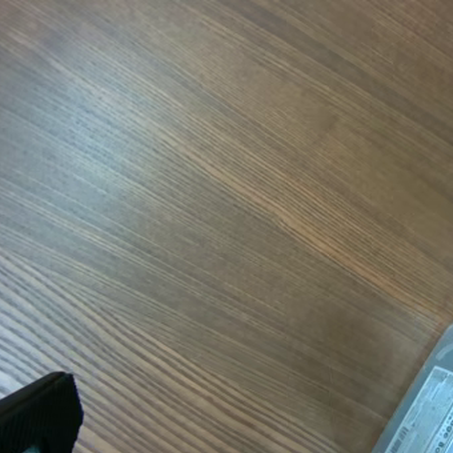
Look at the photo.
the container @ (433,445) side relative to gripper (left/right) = right
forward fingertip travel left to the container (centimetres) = 11.8
